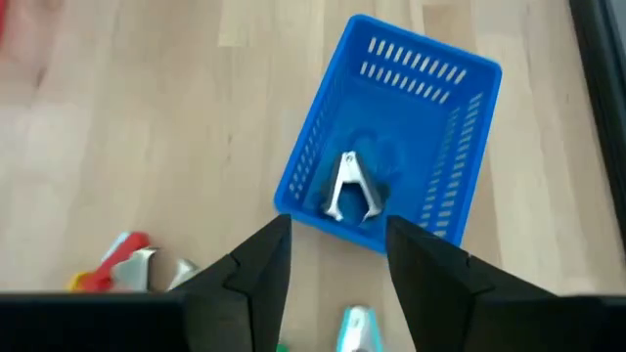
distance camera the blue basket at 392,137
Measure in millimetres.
261 mm or so.
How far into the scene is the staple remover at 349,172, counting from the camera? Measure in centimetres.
It's 24 cm away.
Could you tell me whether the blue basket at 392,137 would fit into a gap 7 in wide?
yes
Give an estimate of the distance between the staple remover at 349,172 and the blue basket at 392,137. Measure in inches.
Around 2 in, point to point.
